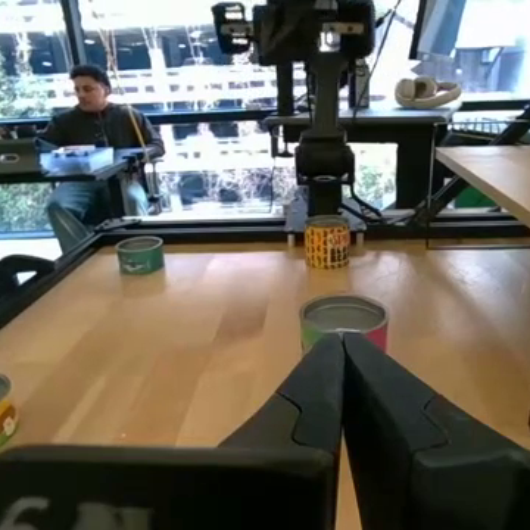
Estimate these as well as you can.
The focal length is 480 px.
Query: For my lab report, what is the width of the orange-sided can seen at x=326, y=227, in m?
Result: 0.060 meters
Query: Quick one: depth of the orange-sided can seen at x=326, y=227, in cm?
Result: 63.8 centimeters
